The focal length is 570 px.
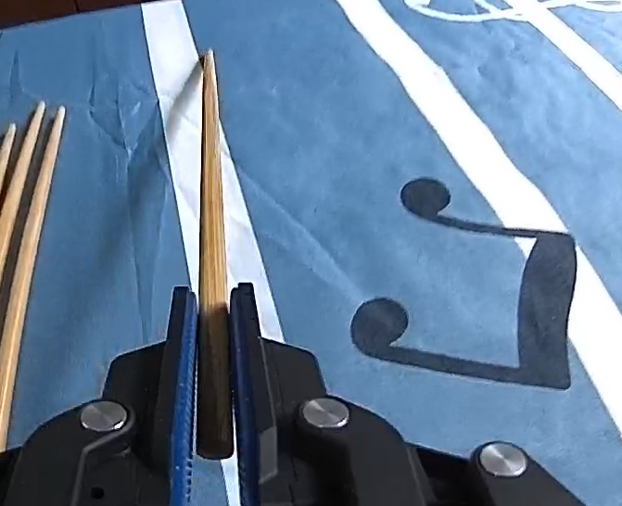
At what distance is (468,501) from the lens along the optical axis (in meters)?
0.075

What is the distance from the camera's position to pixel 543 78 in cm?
31.4

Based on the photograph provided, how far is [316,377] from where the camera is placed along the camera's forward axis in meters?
0.098

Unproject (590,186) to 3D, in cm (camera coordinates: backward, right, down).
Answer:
(-25.5, 13.7, -2.7)

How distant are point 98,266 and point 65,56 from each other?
0.567 feet

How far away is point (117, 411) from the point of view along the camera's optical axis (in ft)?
0.266

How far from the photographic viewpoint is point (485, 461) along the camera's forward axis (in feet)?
0.248

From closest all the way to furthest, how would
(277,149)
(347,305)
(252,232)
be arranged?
(347,305) → (252,232) → (277,149)

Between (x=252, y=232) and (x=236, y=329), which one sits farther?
(x=252, y=232)

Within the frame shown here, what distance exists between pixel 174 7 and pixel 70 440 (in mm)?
341

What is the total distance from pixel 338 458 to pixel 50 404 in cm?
13.4

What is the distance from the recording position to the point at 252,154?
260 mm

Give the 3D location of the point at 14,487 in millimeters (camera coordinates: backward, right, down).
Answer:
(-63, -36, 32)

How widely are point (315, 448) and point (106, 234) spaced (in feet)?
0.557

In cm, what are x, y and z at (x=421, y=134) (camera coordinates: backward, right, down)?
(-27.4, 5.5, -5.6)

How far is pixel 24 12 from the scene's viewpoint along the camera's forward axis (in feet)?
4.025

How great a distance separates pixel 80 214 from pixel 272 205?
0.272 ft

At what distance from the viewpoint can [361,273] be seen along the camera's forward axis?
218 millimetres

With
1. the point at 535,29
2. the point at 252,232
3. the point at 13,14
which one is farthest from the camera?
the point at 13,14

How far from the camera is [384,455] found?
0.253 feet

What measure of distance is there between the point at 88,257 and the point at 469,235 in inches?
6.09

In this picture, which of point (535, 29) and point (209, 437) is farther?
point (535, 29)

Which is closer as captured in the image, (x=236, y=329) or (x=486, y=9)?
(x=236, y=329)
